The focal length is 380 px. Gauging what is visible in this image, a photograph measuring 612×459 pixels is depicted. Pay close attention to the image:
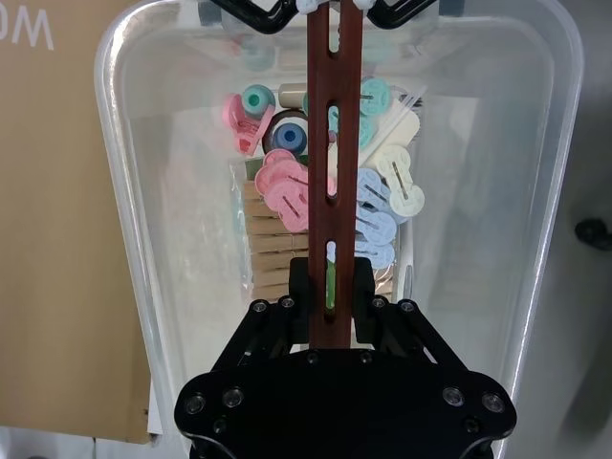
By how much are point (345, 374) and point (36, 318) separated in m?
0.493

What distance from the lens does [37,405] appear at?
487 millimetres

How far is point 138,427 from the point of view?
494 millimetres

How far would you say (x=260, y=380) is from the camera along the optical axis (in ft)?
0.375

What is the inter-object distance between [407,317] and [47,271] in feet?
1.515

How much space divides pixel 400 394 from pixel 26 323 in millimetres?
519

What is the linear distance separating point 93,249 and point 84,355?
143mm

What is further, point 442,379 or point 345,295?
point 345,295

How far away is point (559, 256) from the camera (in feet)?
3.409

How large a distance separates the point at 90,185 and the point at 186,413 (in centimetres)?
39.7

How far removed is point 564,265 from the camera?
1.048 metres

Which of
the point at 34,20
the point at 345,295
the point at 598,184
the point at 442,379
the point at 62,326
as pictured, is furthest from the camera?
the point at 598,184

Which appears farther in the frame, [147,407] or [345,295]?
[147,407]

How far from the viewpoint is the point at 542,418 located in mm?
1248

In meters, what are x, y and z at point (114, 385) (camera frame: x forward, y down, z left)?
(0.482, 0.202, 0.246)

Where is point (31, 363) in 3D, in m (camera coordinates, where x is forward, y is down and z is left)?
(0.475, 0.171, 0.349)

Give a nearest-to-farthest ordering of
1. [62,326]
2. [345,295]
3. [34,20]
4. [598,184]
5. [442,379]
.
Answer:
1. [442,379]
2. [345,295]
3. [34,20]
4. [62,326]
5. [598,184]

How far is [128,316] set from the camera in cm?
46.4

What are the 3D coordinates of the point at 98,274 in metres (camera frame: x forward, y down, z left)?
(0.451, 0.054, 0.249)

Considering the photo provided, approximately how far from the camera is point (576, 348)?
45.23 inches

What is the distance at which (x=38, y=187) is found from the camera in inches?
16.73

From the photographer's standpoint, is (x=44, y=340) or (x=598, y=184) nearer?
(x=44, y=340)

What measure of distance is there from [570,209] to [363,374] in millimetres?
1136
